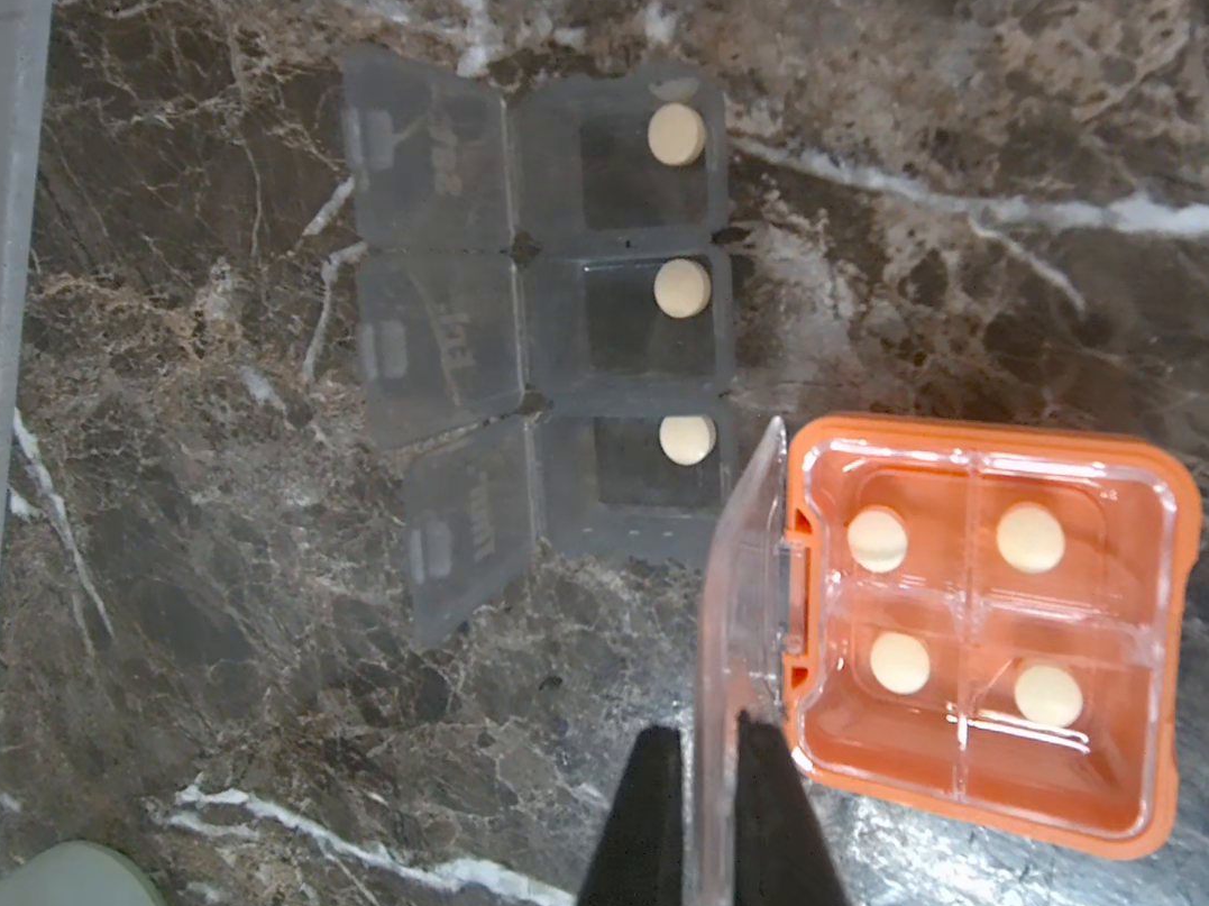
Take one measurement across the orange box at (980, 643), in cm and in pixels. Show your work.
Actual span ≈ 6.4 cm
Opposite edges: (966, 818), (999, 425)
Span in pixels = √((999 - 966)² + (818 - 425)²) = 394 px
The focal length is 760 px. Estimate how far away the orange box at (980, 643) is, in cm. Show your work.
Depth = focal length × actual span / span in pixels = 760 × 6.4 / 394 = 12.3 cm
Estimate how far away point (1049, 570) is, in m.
0.125
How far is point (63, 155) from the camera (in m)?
0.205
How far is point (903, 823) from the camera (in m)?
0.158
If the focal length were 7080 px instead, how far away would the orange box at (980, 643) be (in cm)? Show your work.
Depth = focal length × actual span / span in pixels = 7080 × 6.4 / 394 = 115.0 cm
